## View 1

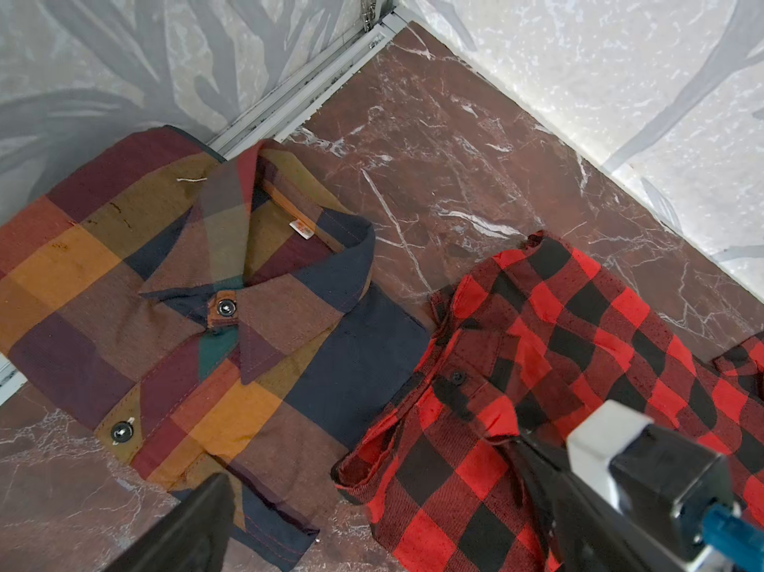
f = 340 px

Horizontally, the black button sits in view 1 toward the left.
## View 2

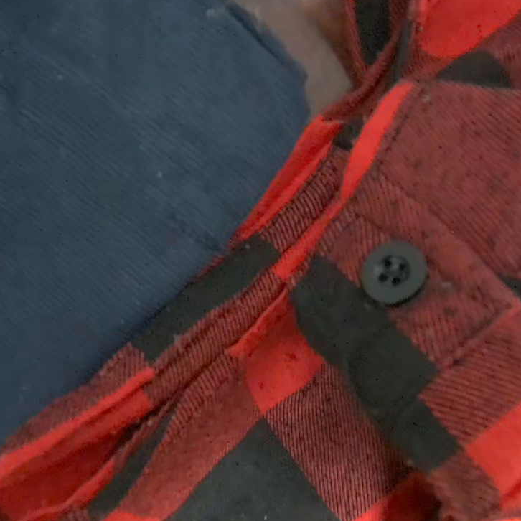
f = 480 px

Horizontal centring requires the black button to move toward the left.
